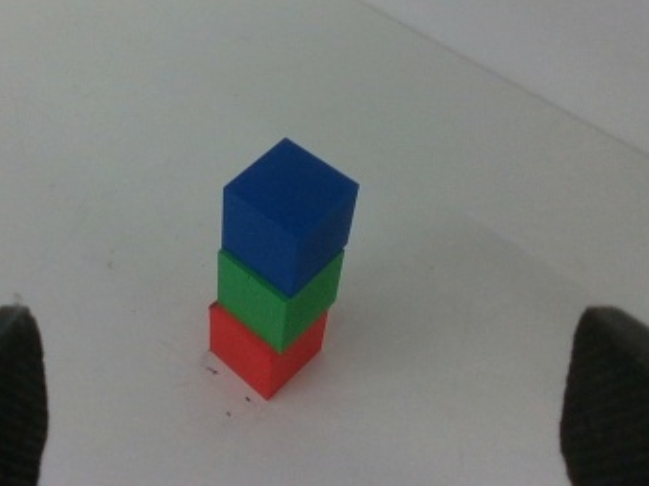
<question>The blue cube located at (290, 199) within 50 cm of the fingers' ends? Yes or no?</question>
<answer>yes</answer>
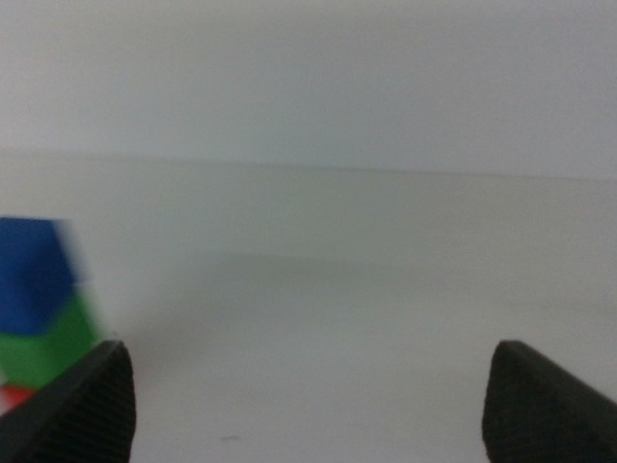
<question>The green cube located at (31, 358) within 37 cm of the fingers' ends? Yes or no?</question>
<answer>yes</answer>
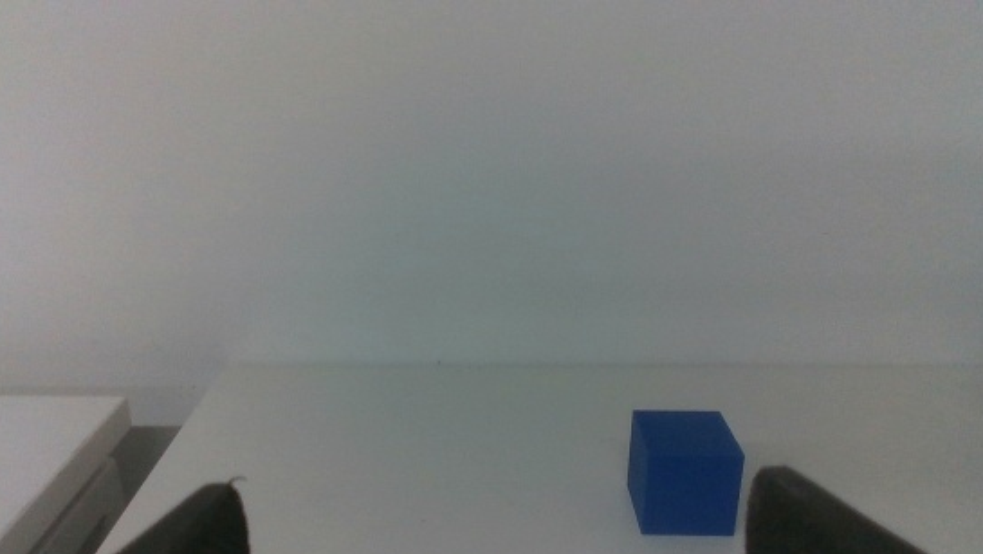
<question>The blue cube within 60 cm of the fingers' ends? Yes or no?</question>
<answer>yes</answer>
